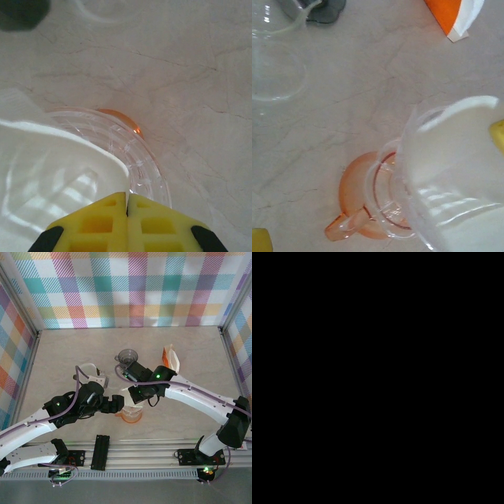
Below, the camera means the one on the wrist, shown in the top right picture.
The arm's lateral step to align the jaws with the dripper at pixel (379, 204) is 0.8 cm left.
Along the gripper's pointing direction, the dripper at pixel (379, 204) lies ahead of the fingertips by 10.0 cm.
